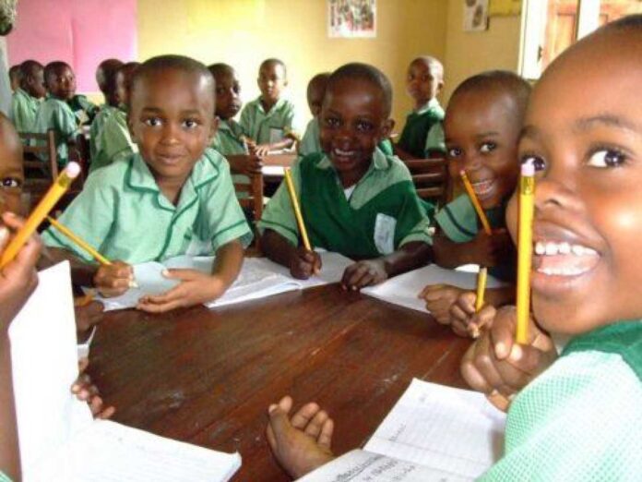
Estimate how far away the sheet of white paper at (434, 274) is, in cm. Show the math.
Endpoints: (361, 292), (501, 283)
Physical size ≈ 27.3 cm
Size in pixels = √((501 - 361)² + (292 - 283)²) = 140 px
Focal length ≈ 640 px
Distance = focal length × physical size / size in pixels = 640 × 27.3 / 140 = 124.8 cm
